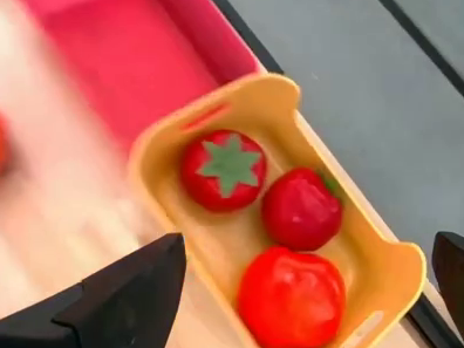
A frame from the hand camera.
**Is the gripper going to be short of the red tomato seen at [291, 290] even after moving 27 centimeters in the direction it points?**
no

